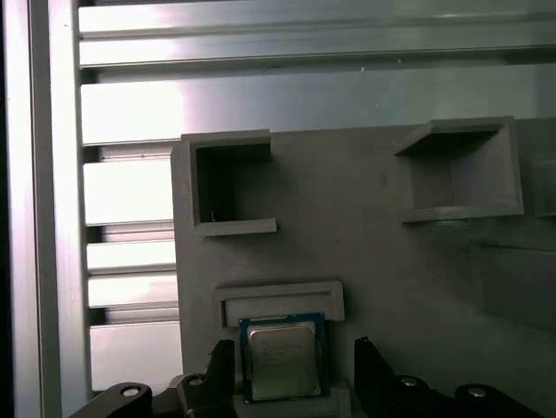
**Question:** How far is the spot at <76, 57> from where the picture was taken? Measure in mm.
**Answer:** Somewhere near 177 mm.

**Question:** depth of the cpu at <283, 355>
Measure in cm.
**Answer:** About 15.0 cm from the camera.

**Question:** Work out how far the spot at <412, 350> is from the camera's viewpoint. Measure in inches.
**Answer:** I'd estimate 6.6 in.

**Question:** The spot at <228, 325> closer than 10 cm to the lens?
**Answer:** no

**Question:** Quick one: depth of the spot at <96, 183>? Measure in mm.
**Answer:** About 173 mm.

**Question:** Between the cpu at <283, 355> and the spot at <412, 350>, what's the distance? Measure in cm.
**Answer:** Roughly 6.4 cm in a straight line.

